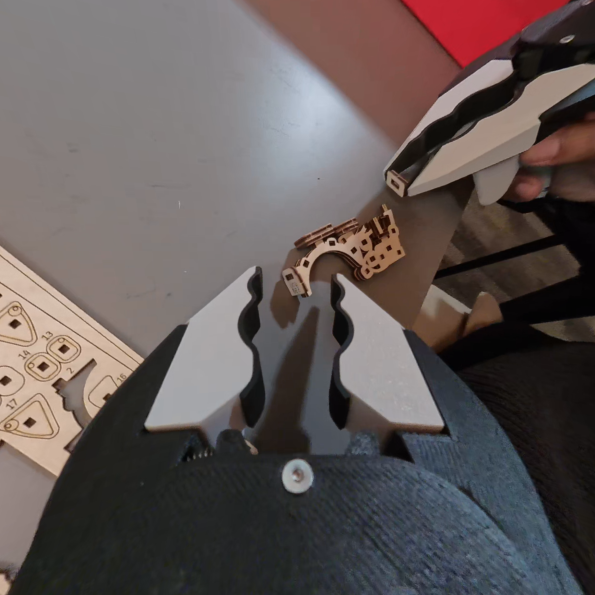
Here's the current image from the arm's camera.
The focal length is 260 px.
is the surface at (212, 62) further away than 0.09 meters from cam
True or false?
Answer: true
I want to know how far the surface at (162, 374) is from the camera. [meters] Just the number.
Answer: 0.076
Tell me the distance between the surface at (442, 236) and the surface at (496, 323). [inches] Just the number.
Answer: 6.4
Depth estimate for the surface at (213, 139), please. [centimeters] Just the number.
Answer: 15.9
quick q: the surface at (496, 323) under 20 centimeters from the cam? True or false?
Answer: false
